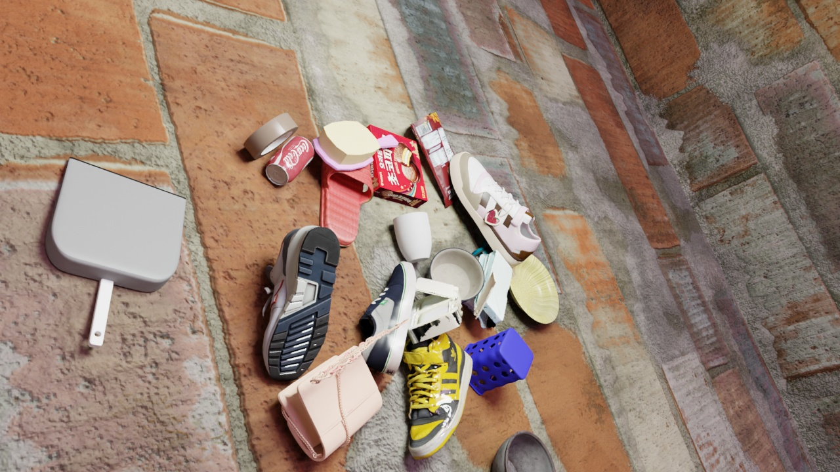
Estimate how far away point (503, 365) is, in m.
1.137
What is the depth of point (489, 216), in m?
1.309
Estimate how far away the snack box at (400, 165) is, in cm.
128.0
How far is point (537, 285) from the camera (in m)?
1.420
